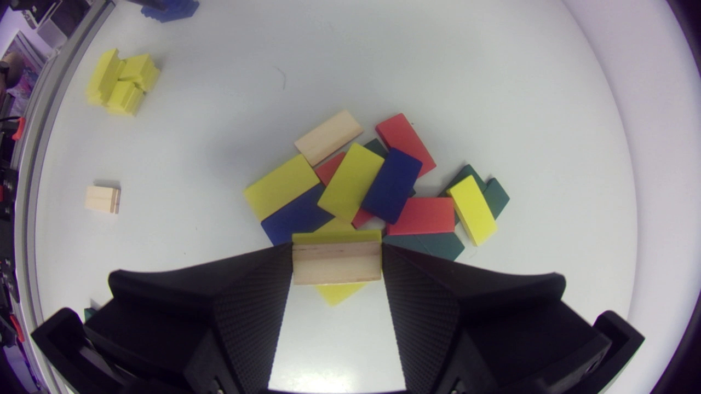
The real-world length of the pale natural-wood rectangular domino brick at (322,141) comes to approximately 0.039 m.
